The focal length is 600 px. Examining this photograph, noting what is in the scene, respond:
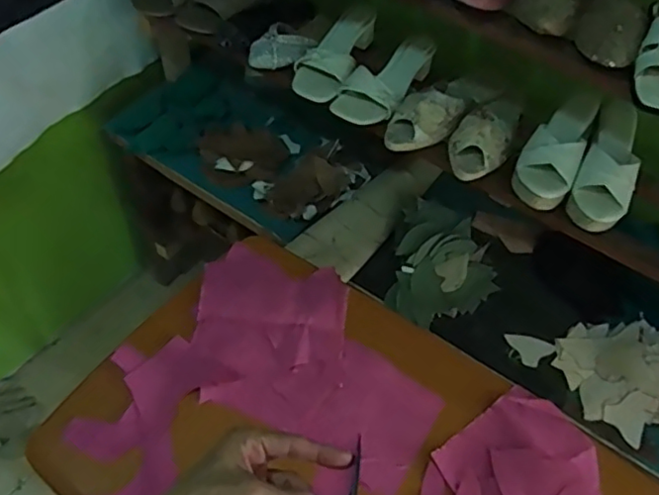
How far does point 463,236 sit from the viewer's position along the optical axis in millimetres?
1059

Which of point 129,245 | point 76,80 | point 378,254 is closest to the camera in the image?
point 378,254

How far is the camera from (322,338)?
86.4 cm

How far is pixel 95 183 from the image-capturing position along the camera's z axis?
135.5 centimetres

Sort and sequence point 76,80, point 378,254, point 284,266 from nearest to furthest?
1. point 284,266
2. point 378,254
3. point 76,80

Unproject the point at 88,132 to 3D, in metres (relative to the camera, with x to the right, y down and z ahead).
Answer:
(-0.510, -0.244, 1.260)

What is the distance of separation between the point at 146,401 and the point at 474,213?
2.289ft

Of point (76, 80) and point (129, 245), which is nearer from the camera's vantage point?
point (76, 80)

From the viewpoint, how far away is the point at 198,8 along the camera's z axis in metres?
1.099

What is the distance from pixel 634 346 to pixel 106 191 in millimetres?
1138

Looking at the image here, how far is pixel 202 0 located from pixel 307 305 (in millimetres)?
608

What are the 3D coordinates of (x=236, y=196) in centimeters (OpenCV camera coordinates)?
(-18.0, -9.9, 116.2)

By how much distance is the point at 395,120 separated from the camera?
928 millimetres

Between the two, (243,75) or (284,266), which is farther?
(243,75)

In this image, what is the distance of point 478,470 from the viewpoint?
2.535 feet

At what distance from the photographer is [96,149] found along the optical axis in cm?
129.5

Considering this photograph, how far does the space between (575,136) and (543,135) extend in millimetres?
59

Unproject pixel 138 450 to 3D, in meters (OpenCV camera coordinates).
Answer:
(-0.242, 0.257, 0.752)

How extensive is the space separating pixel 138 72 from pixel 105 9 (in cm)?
18.1

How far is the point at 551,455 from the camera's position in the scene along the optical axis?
2.569ft

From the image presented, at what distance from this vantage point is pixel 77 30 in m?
1.123

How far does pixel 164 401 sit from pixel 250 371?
12.0 centimetres
